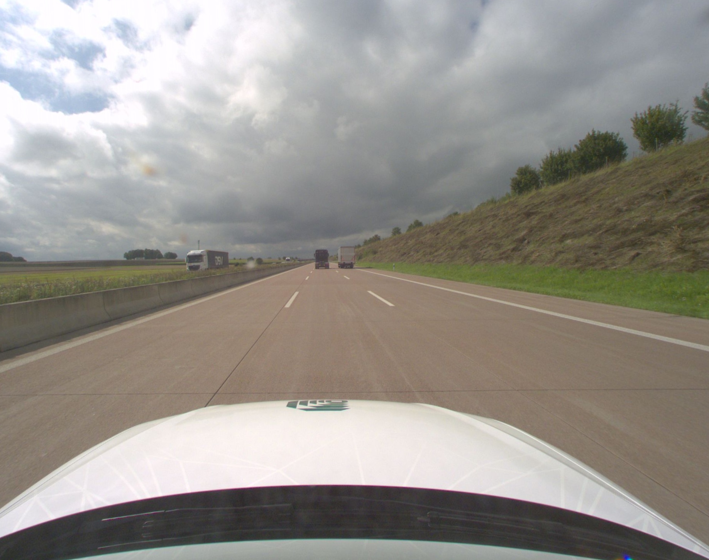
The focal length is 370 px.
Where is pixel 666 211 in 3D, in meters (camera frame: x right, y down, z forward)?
(16.12, -3.61, 21.49)

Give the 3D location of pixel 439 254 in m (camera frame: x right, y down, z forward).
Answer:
(10.82, -3.41, 50.74)

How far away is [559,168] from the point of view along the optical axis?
47.5 m

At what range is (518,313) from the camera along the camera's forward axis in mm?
10636

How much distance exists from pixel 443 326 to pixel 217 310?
272 inches

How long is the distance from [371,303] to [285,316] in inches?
150

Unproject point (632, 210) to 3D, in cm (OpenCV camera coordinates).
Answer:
(1646, -424, 2443)

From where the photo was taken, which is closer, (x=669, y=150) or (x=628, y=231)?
(x=628, y=231)

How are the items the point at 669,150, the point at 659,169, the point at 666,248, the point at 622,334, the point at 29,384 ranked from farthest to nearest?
the point at 669,150 → the point at 659,169 → the point at 666,248 → the point at 622,334 → the point at 29,384

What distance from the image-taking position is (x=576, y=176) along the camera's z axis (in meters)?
40.9

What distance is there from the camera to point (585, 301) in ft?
44.7

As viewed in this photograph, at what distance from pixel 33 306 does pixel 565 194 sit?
4028 centimetres

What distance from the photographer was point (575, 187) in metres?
37.6

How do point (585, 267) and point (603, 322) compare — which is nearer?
point (603, 322)

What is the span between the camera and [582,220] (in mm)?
28407

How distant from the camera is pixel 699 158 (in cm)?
2534

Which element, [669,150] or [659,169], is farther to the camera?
[669,150]

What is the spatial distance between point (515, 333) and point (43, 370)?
8.21 metres

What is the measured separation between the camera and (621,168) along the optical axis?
33.7 metres

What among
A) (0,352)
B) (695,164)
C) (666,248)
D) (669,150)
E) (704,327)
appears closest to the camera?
(0,352)

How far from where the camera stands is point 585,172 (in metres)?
43.6

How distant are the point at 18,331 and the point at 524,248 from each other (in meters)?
31.0

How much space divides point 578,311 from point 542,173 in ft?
149
